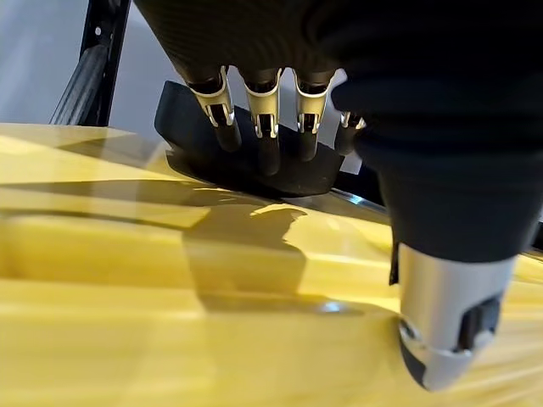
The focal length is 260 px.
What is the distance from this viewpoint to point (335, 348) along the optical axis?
0.07m

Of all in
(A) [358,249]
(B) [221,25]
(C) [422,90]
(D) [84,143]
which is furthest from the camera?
(D) [84,143]

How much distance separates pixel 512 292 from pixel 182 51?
0.15 meters

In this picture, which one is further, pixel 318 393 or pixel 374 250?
pixel 374 250

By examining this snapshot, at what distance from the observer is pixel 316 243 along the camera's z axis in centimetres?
8.9

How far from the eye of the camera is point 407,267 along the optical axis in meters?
0.07

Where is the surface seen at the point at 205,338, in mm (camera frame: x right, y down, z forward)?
(-16, 27, 60)

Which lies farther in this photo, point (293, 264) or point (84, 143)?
point (84, 143)

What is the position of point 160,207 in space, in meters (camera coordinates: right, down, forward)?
(-0.039, -0.004, 0.089)

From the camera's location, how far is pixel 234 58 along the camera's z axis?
3.04 inches

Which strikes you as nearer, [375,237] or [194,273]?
[194,273]

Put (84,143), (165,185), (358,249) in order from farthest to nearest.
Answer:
(84,143) > (165,185) > (358,249)

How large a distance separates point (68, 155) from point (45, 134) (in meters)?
0.08

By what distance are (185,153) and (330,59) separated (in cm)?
13.7

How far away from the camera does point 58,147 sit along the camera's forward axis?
15.1 cm

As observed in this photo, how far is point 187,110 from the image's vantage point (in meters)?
0.17

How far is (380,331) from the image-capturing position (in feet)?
0.25

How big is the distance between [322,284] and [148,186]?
0.09 meters

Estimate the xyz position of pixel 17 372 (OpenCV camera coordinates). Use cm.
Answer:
(-4.8, 2.8, 4.8)

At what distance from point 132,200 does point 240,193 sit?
3.20 inches

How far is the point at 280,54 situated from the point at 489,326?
0.09m

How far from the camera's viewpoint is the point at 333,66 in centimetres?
6.7

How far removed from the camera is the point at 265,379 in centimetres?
6.6
